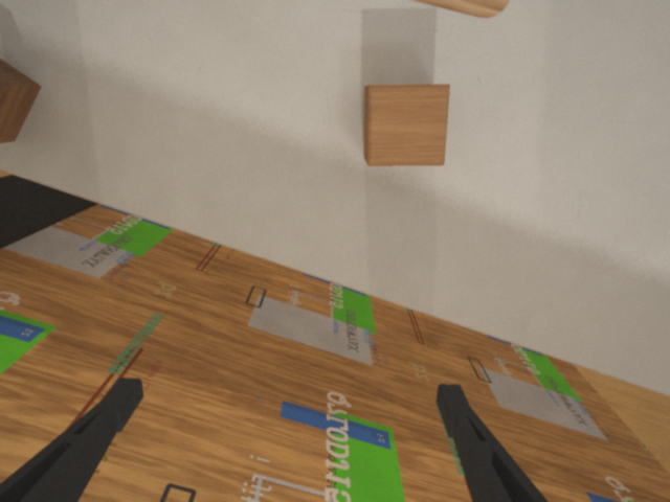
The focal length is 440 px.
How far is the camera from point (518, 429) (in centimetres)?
50.5

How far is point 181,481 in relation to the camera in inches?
11.65

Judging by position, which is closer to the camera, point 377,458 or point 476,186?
point 476,186

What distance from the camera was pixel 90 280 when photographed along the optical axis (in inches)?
18.49

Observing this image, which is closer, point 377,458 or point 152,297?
point 377,458

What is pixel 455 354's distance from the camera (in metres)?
0.63

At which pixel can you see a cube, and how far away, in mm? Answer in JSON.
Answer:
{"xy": [405, 124], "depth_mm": 220}

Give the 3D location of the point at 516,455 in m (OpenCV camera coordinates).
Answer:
(0.190, 0.214, 0.458)

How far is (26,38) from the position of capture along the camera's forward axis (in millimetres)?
242

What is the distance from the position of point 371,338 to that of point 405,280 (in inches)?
11.88

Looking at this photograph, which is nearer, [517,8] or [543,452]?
[517,8]

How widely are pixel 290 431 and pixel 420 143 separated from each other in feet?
0.89

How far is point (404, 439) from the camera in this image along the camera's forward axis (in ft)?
1.37

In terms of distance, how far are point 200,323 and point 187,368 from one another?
77mm

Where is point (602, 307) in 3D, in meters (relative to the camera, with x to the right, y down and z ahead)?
(0.182, 0.039, 0.298)

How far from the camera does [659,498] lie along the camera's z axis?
1.572ft

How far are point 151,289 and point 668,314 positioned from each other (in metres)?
0.48

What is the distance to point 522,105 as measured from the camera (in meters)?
0.25
